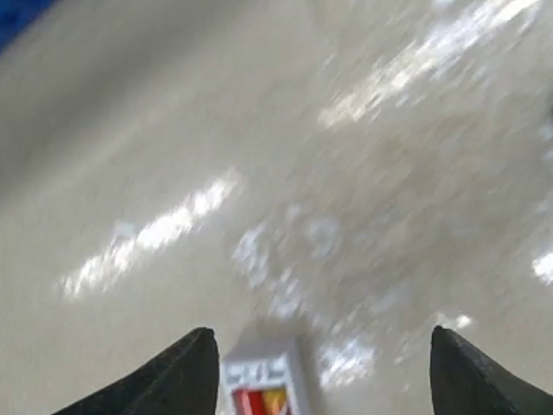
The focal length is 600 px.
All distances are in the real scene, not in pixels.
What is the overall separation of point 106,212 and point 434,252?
14.2 cm

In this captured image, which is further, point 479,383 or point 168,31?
point 168,31

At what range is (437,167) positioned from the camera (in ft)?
0.749

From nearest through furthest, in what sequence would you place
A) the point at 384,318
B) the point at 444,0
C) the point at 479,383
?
the point at 479,383
the point at 444,0
the point at 384,318

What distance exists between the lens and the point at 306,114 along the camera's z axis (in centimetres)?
23.9

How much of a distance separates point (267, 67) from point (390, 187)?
6.7 cm

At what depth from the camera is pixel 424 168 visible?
0.753ft

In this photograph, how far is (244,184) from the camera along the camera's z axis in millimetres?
250

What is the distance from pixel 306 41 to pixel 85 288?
5.77 inches

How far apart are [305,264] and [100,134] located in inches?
4.05

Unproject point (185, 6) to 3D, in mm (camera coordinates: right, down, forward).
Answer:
(-35, -78, 246)

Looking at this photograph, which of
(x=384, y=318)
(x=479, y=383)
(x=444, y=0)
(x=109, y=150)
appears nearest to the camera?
(x=479, y=383)

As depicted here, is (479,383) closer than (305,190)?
Yes

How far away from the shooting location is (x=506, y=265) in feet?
0.741

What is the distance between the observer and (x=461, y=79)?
0.222 m

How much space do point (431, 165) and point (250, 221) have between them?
0.077 meters

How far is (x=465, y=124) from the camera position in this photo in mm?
223

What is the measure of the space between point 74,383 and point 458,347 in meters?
0.221

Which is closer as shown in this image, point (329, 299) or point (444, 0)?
point (444, 0)

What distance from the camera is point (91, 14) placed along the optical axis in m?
0.257

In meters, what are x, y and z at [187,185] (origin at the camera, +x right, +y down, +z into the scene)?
(-0.037, -0.009, 0.257)

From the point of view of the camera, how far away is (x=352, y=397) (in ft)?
0.821

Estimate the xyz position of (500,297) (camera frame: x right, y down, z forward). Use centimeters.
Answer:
(8.9, 3.5, 22.8)
